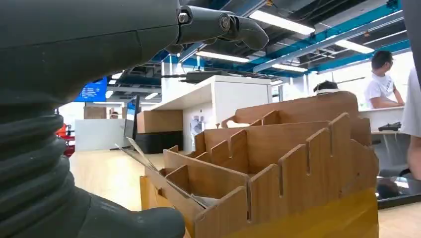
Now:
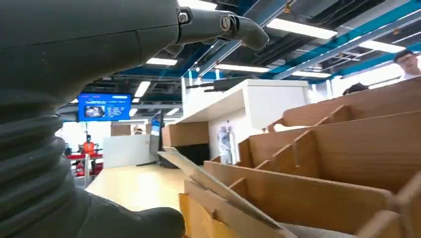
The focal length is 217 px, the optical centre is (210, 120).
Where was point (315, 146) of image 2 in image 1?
[246, 141]
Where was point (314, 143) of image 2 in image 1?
[245, 139]
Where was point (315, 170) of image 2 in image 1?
[245, 159]
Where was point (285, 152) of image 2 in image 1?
[220, 146]
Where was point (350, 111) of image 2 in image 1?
[278, 115]
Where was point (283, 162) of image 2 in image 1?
[217, 154]
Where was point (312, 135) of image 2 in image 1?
[244, 133]
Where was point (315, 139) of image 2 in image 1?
[246, 136]
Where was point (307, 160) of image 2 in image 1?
[238, 153]
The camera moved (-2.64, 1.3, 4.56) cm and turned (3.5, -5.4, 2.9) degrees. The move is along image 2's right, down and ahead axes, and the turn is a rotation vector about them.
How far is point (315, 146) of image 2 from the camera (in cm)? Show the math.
In image 1: (246, 141)
Lens distortion: small
With the camera's turn undone = (246, 141) rotated by (-3.5, 5.4, -2.9) degrees = (269, 153)
Shift in x = 269 - 315 = -46 px
Pixels from centre = 269 - 210 = 59 px
Depth = (focal length * move right - pixels from centre * move ahead) / shift = (217 * (-2.64) - 59 * 4.56) / (-46) = (-572.88 - 269.04) / (-46) = -841.92 / (-46) = 18.3 cm
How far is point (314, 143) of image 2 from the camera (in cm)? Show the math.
In image 1: (245, 139)
Lens distortion: small
With the camera's turn undone = (245, 139) rotated by (-3.5, 5.4, -2.9) degrees = (268, 151)
Shift in x = 268 - 314 = -46 px
Pixels from centre = 268 - 210 = 58 px
Depth = (focal length * move right - pixels from centre * move ahead) / shift = (217 * (-2.64) - 58 * 4.56) / (-46) = (-572.88 - 264.48) / (-46) = -837.36 / (-46) = 18.2 cm
